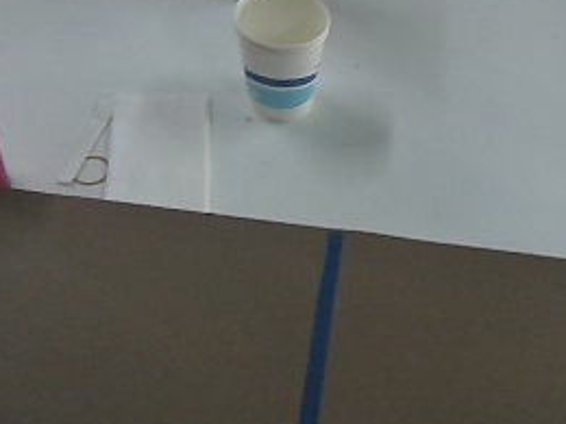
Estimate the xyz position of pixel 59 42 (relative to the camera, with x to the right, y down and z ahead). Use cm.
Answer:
(-18.3, -14.2, 87.7)

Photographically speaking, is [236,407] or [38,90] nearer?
[236,407]

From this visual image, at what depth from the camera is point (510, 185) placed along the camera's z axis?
0.84 m

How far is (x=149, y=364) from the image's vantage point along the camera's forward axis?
0.59 metres

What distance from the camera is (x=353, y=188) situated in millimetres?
805

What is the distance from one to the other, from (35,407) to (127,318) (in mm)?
71

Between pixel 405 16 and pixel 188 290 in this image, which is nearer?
pixel 188 290

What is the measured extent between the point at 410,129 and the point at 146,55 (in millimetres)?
230

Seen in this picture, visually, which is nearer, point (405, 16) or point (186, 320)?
point (186, 320)

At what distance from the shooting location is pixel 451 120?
2.845ft

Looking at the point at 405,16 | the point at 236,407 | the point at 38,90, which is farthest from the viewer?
the point at 405,16

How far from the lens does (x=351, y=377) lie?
0.60 meters

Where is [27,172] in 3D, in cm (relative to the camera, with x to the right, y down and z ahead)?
(-18.5, -2.9, 78.2)

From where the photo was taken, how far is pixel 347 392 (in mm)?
595

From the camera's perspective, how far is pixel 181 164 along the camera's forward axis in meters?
0.80

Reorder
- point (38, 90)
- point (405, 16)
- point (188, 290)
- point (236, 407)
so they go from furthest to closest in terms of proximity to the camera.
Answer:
point (405, 16), point (38, 90), point (188, 290), point (236, 407)

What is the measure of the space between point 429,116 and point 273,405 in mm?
365

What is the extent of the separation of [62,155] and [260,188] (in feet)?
0.49

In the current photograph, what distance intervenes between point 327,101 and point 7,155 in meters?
0.25

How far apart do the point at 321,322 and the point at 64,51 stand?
1.236 ft

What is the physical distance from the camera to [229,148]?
81.6cm

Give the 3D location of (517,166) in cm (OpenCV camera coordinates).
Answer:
(20.0, -3.9, 85.4)

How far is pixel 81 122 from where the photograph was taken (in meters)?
0.82
